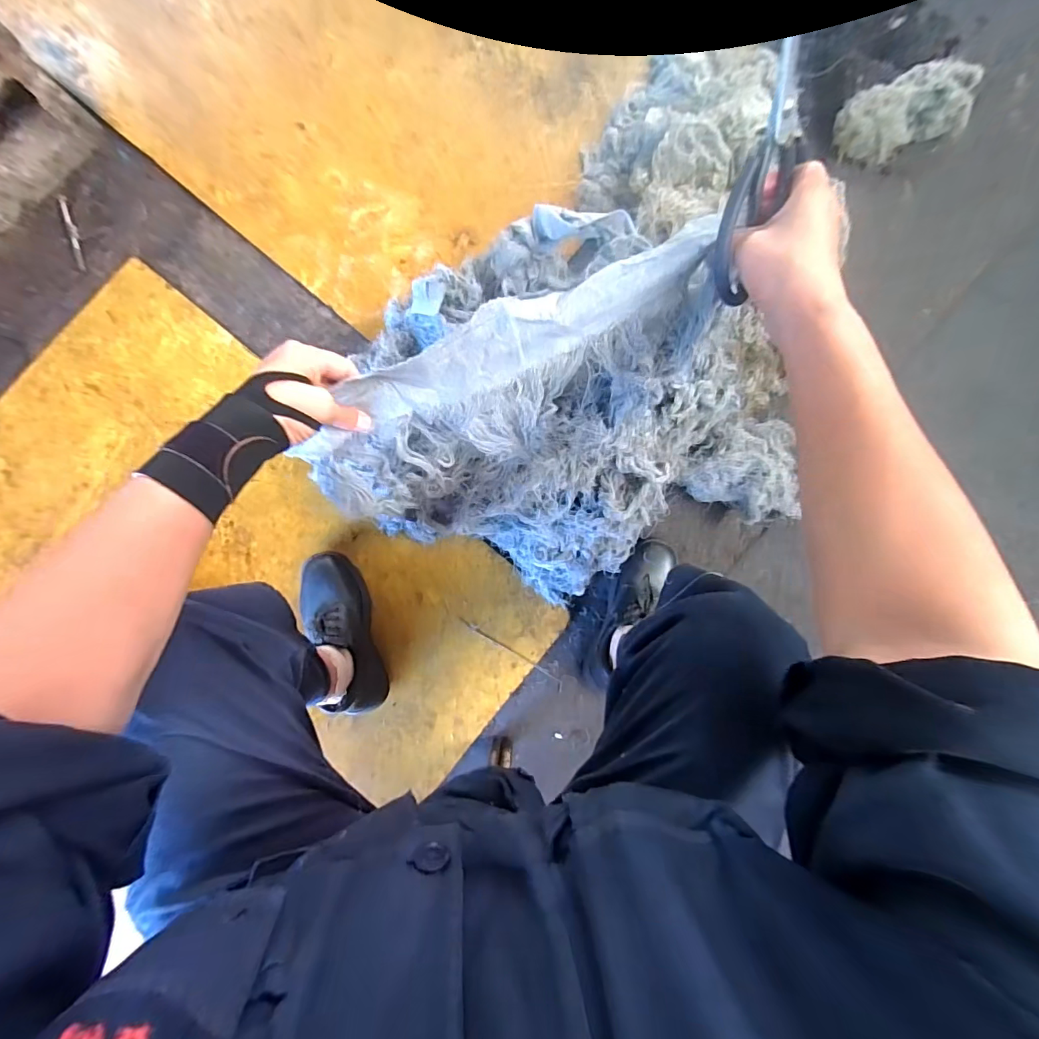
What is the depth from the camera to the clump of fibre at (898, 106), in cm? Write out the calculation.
Opposite edges: (831, 143), (983, 76)
Physical span across the view ≈ 30.8 cm
Apparent span = sqrt((983 - 831)^2 + (143 - 76)^2) = 166 px
Focal length ≈ 480 px
Distance from the camera = focal length * physical span / apparent span = 480 * 30.8 / 166 = 89.1 cm
